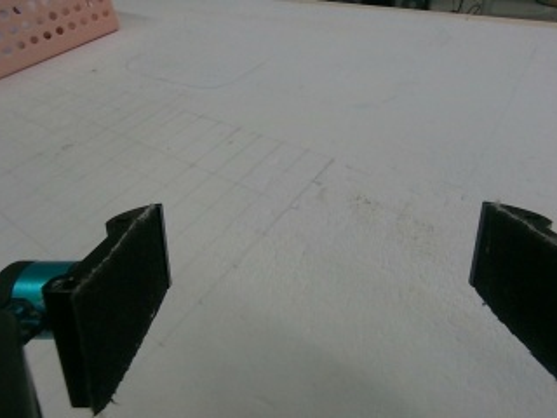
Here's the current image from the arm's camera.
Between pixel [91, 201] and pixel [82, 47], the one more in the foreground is pixel [91, 201].
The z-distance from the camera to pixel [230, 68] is 35.1 cm.
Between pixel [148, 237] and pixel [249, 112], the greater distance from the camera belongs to pixel [249, 112].
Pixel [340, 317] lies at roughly 15.8 cm from the camera.
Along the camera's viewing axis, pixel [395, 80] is 29.8 cm out.
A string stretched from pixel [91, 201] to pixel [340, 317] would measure 16.8 cm.
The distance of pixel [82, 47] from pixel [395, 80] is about 36.5 cm.
